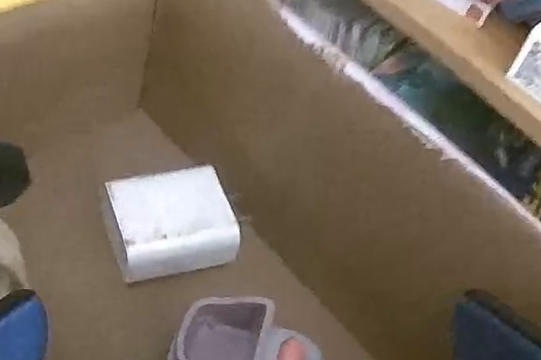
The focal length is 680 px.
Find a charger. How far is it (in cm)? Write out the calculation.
Location: (169, 223)
Edges: (109, 234), (234, 212)
Apparent span = √((234 - 109)² + (234 - 212)²) = 127 px
True span ≈ 5.5 cm
Distance from the camera = focal length · true span / apparent span = 680 · 5.5 / 127 = 29.4 cm
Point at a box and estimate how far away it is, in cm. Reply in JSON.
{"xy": [358, 169], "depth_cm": 24.8}
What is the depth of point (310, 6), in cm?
49.3
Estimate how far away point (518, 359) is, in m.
0.106
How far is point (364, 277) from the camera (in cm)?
27.0
